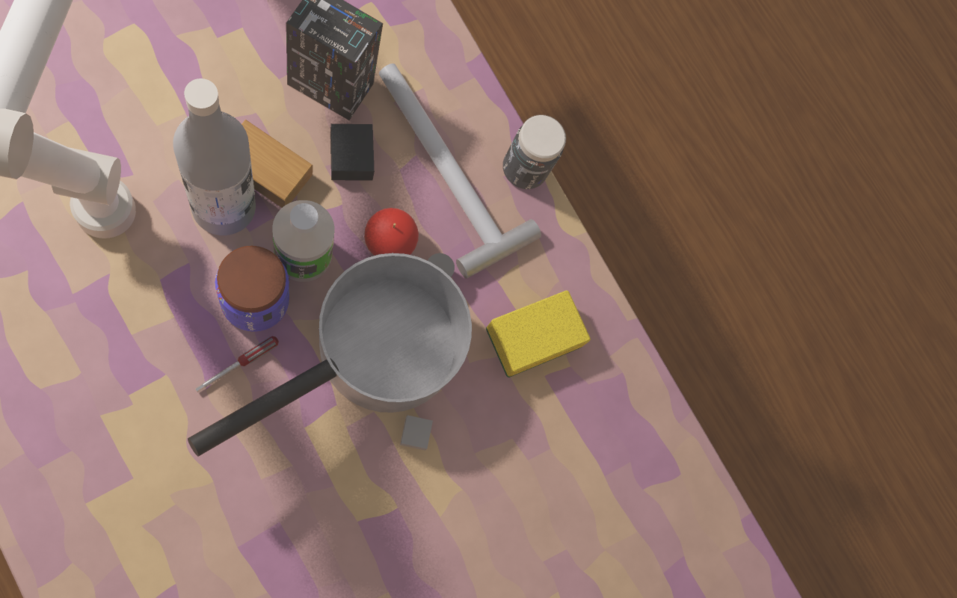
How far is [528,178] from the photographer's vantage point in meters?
1.24

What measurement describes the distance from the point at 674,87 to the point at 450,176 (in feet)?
3.50

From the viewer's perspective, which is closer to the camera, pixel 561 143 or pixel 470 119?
pixel 561 143

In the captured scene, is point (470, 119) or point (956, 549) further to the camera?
point (956, 549)

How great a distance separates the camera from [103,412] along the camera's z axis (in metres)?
1.12

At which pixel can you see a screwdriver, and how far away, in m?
(244,359), 1.150 m

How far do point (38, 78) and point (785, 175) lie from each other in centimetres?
168.7

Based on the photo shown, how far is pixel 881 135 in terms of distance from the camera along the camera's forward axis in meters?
2.22

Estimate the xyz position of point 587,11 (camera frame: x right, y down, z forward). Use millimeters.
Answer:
(237, -625, 2169)

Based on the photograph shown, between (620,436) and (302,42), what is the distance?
23.60 inches

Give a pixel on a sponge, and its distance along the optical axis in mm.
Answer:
(537, 333), 1191 mm

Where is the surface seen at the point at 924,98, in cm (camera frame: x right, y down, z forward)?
(101.3, -45.6, 226.6)

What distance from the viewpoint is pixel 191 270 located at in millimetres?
1179

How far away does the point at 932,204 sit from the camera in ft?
7.21

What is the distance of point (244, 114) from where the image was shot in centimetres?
124.0

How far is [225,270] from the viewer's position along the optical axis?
3.571 feet

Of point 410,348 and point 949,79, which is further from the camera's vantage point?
point 949,79

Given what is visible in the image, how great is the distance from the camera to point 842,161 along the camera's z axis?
7.168 ft

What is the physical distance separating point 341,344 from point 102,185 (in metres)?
0.32
